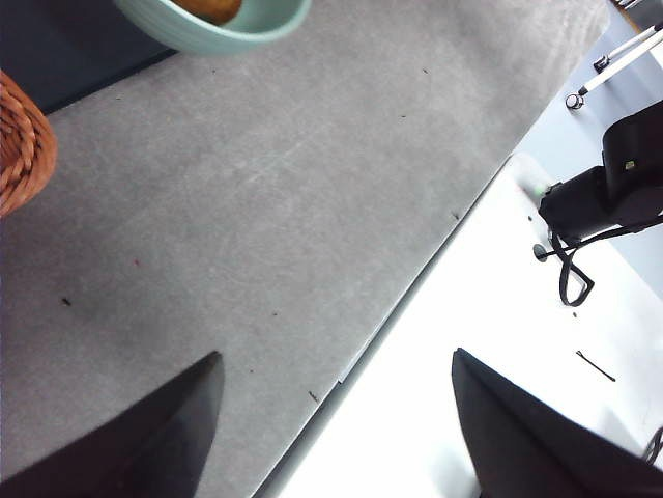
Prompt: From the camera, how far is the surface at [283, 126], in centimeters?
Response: Roughly 37.4 cm.

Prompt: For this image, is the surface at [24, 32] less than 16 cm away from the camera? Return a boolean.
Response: False

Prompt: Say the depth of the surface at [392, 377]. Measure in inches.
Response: Around 13.7 in.

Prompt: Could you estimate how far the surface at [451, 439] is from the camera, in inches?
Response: About 14.0 in from the camera.

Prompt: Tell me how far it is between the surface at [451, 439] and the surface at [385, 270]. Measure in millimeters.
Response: It comes to 136 mm.

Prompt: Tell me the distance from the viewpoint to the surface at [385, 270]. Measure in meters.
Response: It's 0.377 m away.

